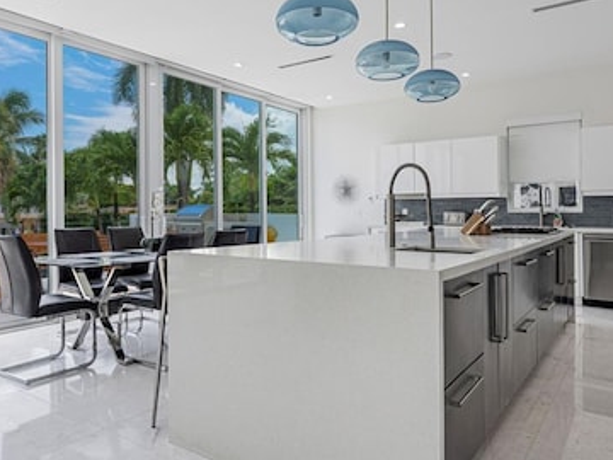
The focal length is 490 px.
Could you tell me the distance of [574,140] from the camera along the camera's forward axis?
6.24 metres

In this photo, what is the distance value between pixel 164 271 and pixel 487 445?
1.80 metres

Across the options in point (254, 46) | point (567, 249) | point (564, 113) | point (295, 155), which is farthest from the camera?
point (295, 155)

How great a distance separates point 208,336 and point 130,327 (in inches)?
111

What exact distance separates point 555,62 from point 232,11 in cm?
387

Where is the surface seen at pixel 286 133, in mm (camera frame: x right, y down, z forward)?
(-348, -1579, 7993)

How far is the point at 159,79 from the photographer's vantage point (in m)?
5.47

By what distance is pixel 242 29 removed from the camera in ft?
15.0

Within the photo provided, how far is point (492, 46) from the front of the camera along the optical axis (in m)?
5.19

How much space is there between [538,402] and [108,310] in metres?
2.68

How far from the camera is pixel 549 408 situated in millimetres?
2684

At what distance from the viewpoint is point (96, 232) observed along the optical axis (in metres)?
4.44

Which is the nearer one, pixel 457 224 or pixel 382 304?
pixel 382 304

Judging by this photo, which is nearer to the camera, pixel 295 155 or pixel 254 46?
pixel 254 46

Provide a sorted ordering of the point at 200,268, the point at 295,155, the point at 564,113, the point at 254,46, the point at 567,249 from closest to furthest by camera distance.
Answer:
the point at 200,268, the point at 567,249, the point at 254,46, the point at 564,113, the point at 295,155

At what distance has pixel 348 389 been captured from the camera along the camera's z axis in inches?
65.4

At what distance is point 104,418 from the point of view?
2.42 meters

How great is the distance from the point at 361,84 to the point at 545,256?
413 cm

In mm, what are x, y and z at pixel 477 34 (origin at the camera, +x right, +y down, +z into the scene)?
(1625, -1878, 4829)

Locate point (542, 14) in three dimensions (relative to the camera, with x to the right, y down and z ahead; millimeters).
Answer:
(2018, -1864, 4384)

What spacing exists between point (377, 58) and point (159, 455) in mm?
2325

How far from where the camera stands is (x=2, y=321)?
4197 millimetres

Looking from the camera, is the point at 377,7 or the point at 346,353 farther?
the point at 377,7
